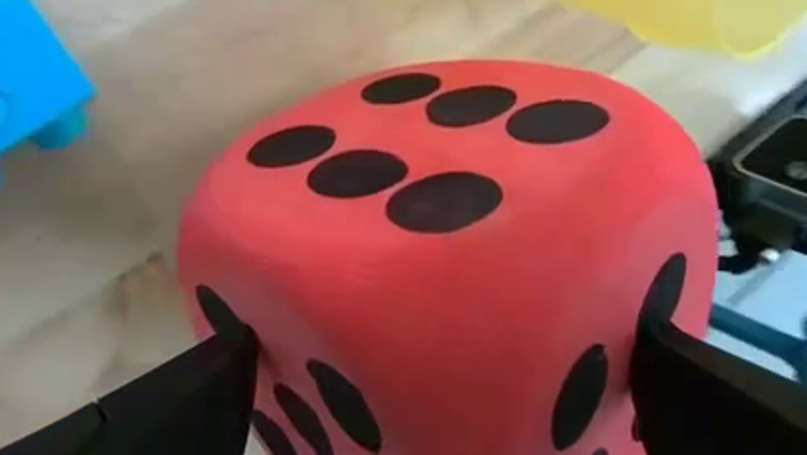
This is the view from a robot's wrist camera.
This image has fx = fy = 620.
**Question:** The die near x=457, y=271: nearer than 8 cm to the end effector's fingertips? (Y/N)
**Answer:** Y

